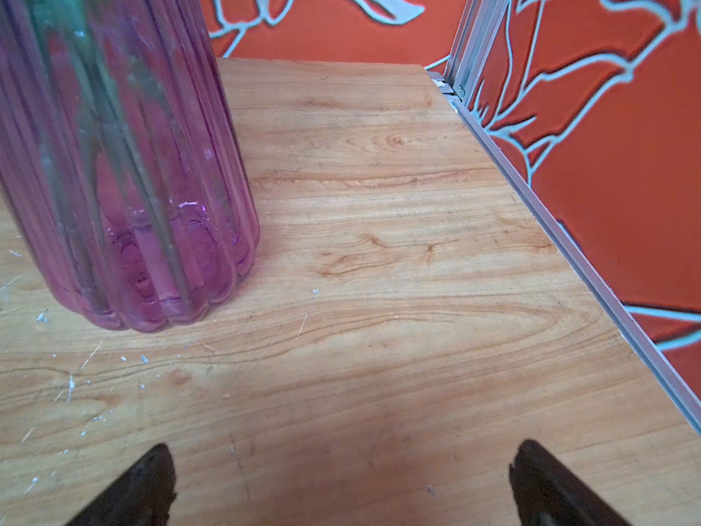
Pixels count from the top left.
How far does the hand have to reach forward to get level with the purple vase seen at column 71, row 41?
Answer:
0.056 meters.
How far across, left or right, is the purple vase from the jaws?
Answer:
0.077 meters left.
In the camera's picture, would you move the gripper up or down to point at the purple vase?
Answer:
Up.
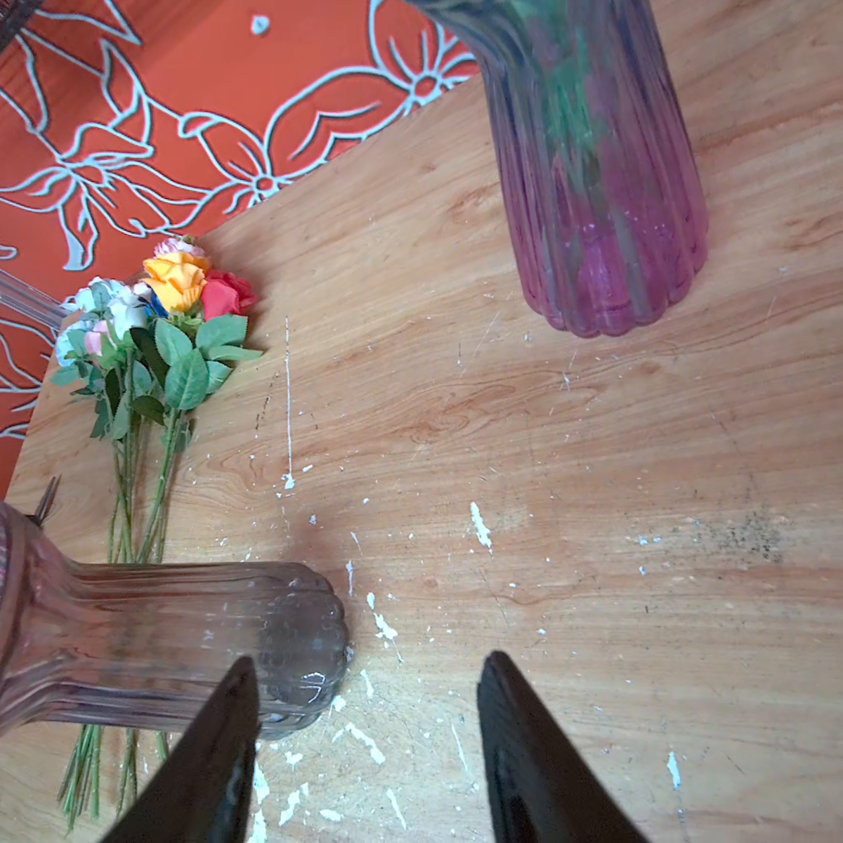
How far does the hand have to reach forward to get level with the vase seen at column 29, row 636?
Answer:
0.057 meters.
How far across, left or right, is the vase seen at column 29, row 636 from the jaws?
Answer:
0.121 meters left.
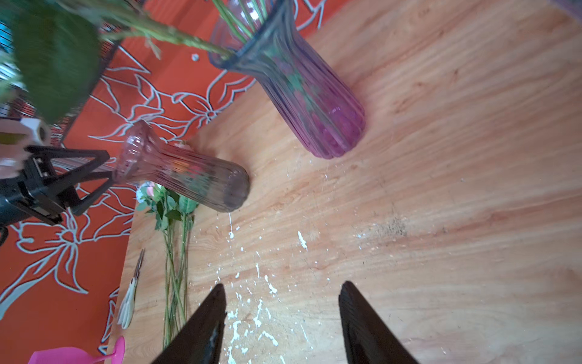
How far does the hand have to reach forward to get level with the vase seen at column 211, row 180?
Answer:
0.274 meters.
How far across, left or right, is the vase seen at column 211, row 180 from the jaws?
Answer:
0.131 meters left.
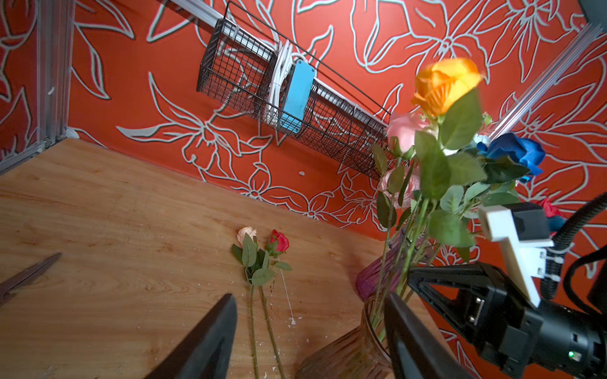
How far does the hand have to reach forward to get level with the stem seen at column 264, row 300?
Answer:
0.238 meters.
How far across, left or right, is the stem seen at column 264, row 300 from the jaws?
Answer:
0.090 meters left.
